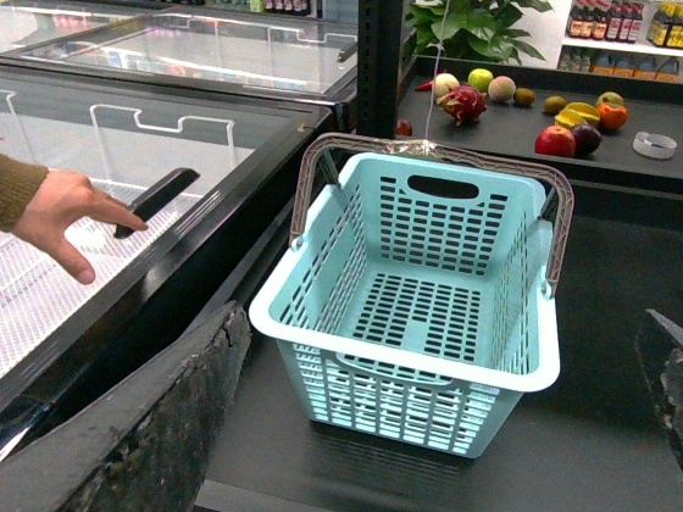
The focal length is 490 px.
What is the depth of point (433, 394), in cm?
46.6
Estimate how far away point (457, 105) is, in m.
1.338
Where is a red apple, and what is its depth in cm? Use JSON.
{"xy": [554, 142], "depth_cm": 118.6}
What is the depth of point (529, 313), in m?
0.511
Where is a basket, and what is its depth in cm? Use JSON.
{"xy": [405, 304], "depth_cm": 75.5}
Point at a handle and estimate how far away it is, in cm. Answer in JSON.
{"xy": [456, 157], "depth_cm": 50.0}
